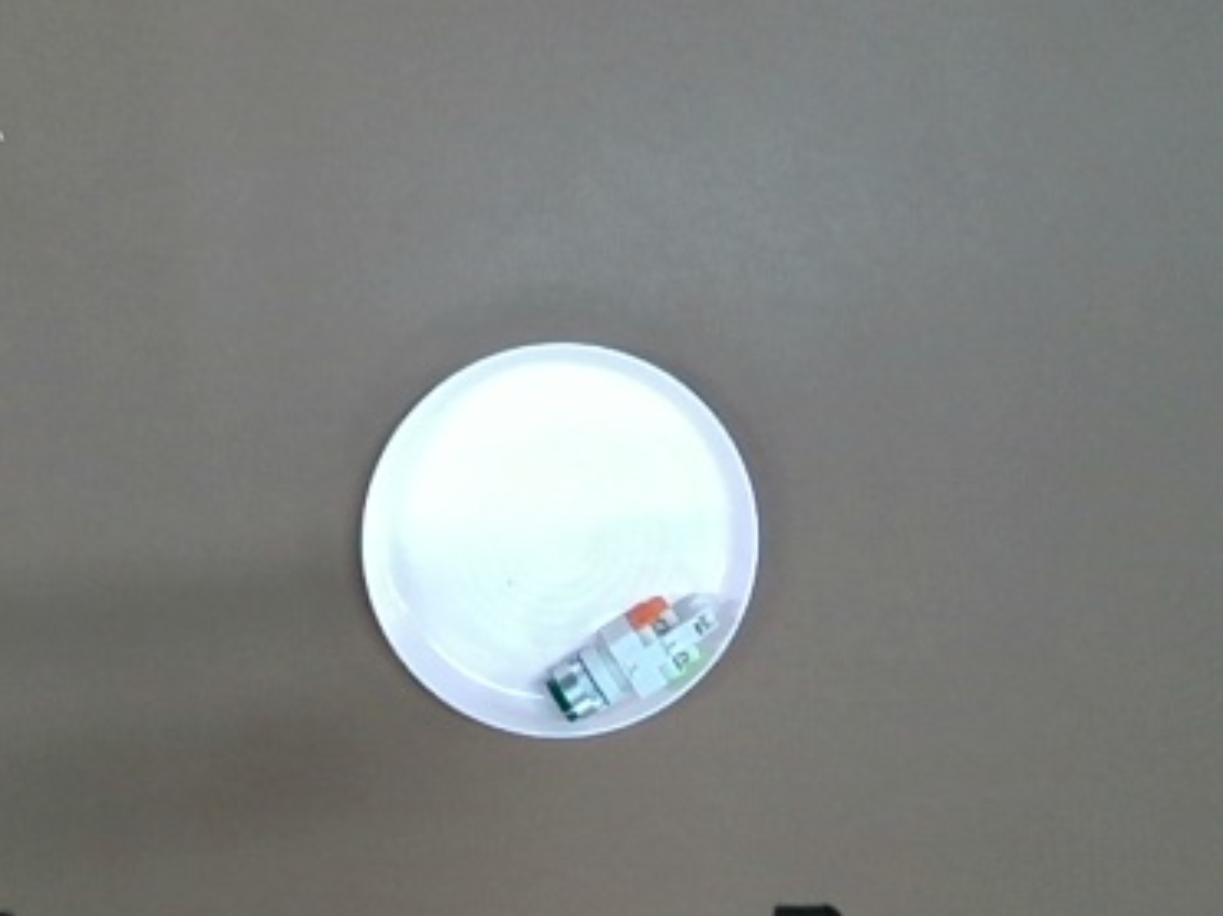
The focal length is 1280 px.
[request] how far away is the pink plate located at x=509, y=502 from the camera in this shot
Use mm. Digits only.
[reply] 609
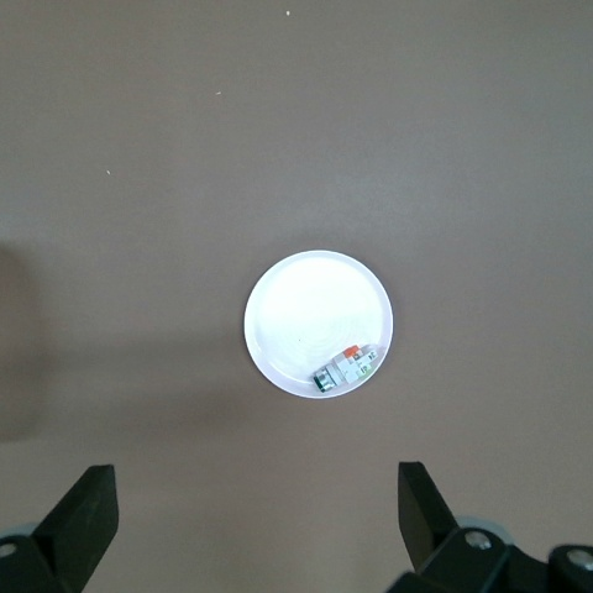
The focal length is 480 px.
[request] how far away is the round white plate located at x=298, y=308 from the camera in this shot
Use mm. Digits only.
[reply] 608
